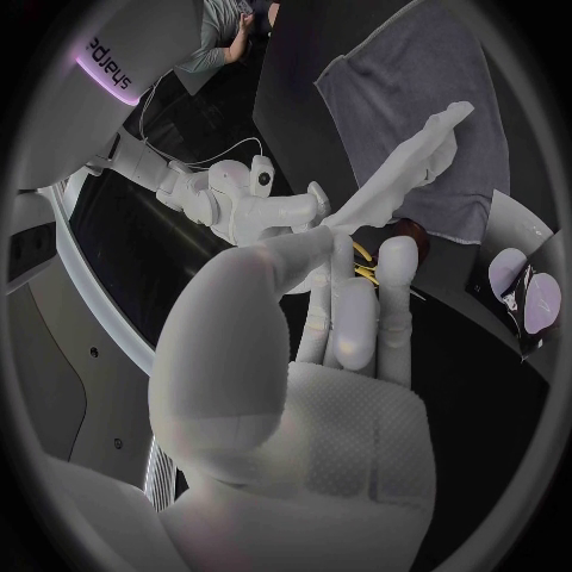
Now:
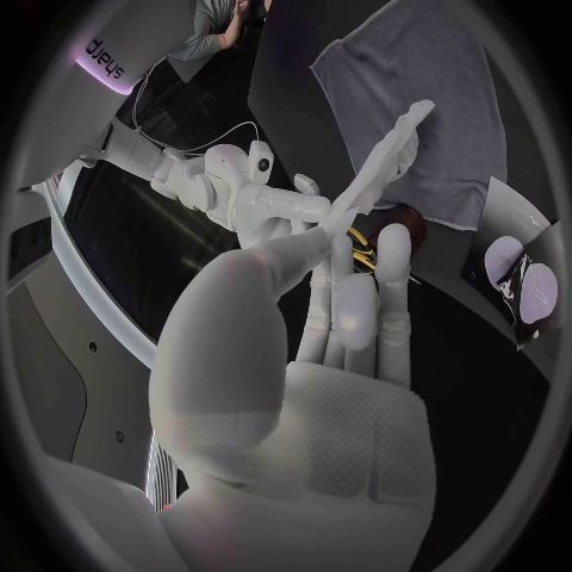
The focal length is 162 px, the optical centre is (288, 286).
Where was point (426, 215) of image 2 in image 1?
[429, 229]
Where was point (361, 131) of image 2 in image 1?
[365, 147]
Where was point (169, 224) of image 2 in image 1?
[174, 235]
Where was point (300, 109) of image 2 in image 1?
[305, 124]
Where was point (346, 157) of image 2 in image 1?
[349, 173]
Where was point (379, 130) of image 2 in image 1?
[383, 146]
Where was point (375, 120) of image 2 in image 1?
[379, 136]
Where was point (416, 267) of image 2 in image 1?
[420, 281]
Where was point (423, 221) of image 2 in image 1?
[427, 235]
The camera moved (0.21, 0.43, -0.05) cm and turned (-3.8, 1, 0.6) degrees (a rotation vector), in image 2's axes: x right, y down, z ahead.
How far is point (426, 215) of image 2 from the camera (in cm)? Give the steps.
Match in image 1: (429, 229)
Lens distortion: too large to triangulate
Depth ≈ 21.7 cm
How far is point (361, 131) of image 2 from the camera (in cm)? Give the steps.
Match in image 1: (365, 147)
Lens distortion: too large to triangulate
Depth ≈ 23.8 cm
